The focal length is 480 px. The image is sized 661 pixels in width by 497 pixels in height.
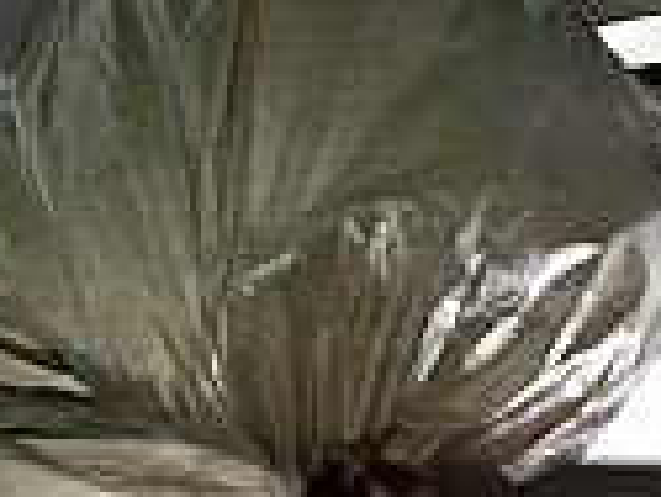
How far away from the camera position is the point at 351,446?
0.467 feet

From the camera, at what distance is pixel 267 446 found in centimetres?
14.2

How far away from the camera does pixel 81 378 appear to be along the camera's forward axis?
0.484 feet

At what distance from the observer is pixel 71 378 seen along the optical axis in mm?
155

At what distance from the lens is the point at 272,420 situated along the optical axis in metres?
0.139

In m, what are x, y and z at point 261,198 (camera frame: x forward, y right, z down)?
(0.130, -0.019, -0.014)

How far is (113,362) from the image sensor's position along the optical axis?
0.141 metres

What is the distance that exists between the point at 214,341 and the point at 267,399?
2.3cm

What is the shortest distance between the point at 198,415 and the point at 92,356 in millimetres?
38

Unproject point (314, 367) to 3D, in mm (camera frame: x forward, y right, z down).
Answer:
(136, -5, 34)

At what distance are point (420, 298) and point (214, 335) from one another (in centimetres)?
5.9

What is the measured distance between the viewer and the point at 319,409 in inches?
5.51

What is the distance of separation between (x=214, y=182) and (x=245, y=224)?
0.015 meters

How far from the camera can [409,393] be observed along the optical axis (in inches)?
5.62

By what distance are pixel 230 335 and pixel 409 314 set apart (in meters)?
0.051

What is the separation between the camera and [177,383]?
13.9 cm

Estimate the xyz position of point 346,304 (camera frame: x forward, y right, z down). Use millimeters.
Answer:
(133, 4, 15)
